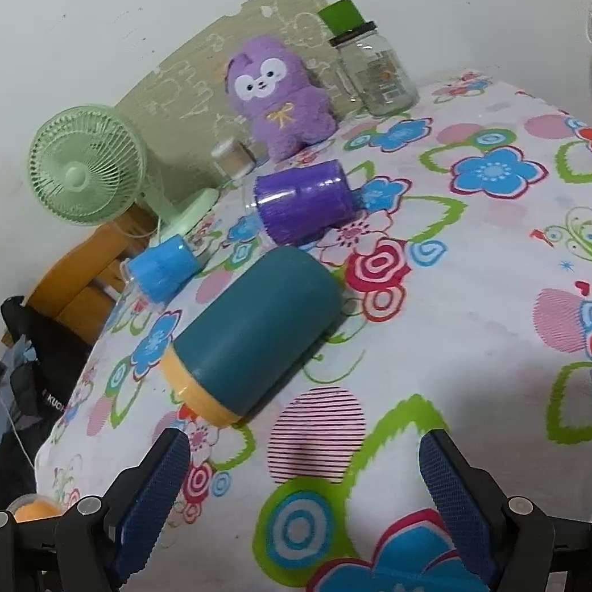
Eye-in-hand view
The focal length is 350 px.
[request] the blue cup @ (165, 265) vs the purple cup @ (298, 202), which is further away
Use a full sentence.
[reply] Of the blue cup @ (165, 265) and the purple cup @ (298, 202), the more distant from the viewpoint is the blue cup.
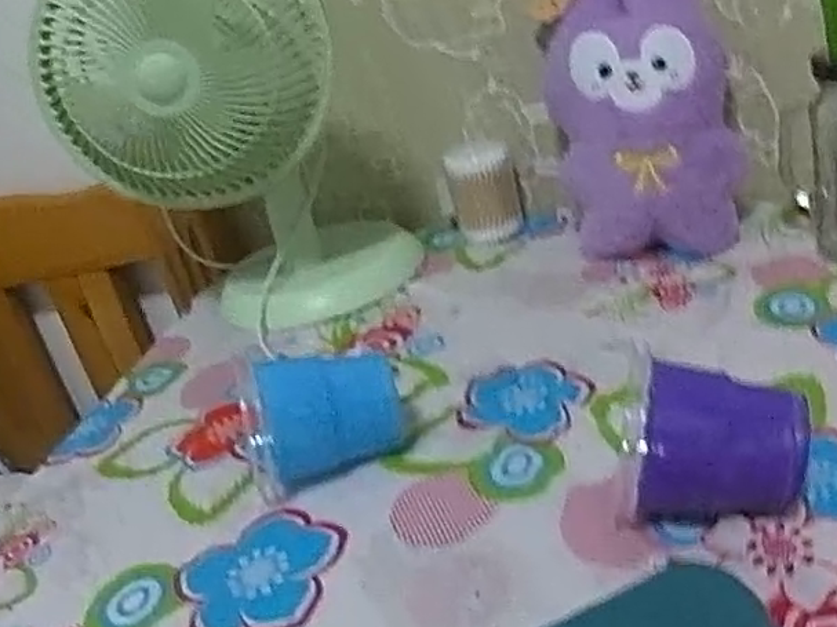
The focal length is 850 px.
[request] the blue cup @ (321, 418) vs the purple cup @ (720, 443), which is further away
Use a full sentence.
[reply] Of the blue cup @ (321, 418) and the purple cup @ (720, 443), the more distant from the viewpoint is the blue cup.
